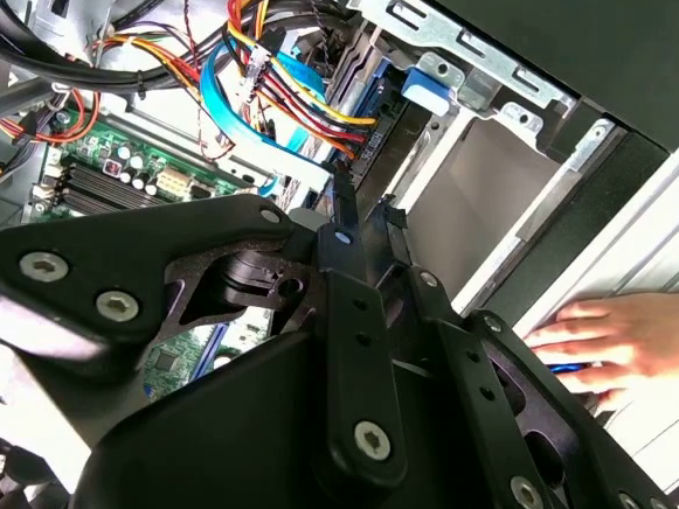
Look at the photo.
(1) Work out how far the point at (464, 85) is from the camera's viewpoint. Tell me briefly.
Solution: 6.6 inches from the camera.
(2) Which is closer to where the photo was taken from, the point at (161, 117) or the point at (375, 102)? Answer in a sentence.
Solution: The closer one is the point at (375, 102).
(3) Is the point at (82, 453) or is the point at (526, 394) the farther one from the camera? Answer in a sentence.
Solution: The point at (526, 394) is farther.
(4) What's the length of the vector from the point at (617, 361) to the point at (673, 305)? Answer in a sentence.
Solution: The distance is about 3.1 inches.
